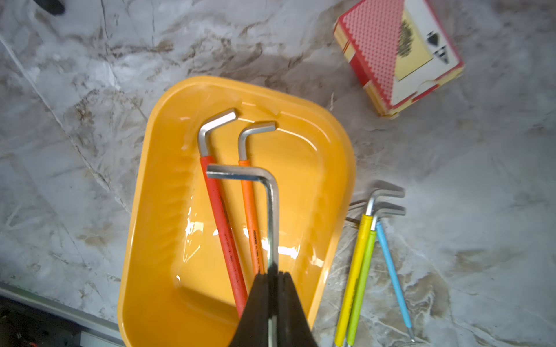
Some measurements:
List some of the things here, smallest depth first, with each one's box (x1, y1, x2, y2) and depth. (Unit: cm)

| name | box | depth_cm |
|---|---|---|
| playing card box | [334, 0, 464, 117] | 16.6 |
| orange hex key | [197, 108, 248, 318] | 20.0 |
| orange hex key | [238, 121, 276, 275] | 20.7 |
| yellow plastic tray | [118, 77, 355, 347] | 22.5 |

